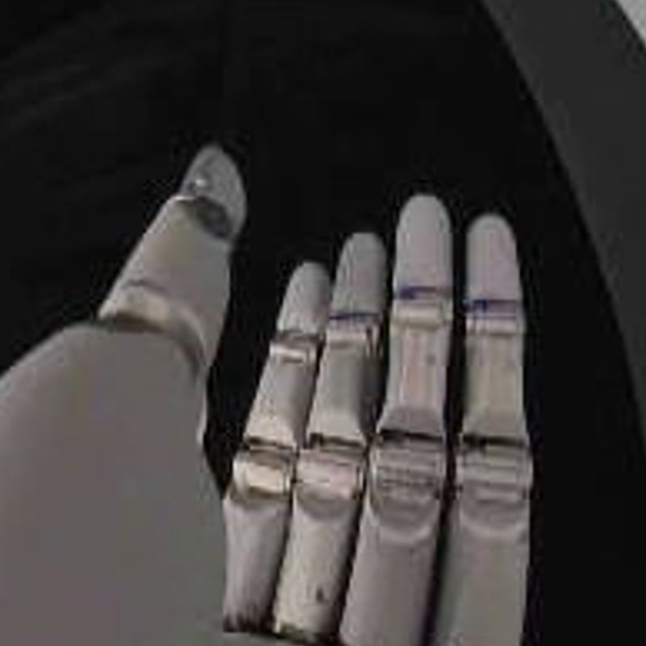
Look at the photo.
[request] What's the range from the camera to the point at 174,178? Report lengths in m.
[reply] 0.812 m
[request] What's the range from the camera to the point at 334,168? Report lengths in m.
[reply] 0.779 m
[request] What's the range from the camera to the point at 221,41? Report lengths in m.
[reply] 0.951 m
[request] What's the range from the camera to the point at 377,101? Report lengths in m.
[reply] 0.821 m
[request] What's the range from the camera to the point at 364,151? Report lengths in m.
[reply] 0.782 m
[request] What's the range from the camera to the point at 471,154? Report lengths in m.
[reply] 0.754 m
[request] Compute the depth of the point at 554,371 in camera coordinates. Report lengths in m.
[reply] 0.599 m
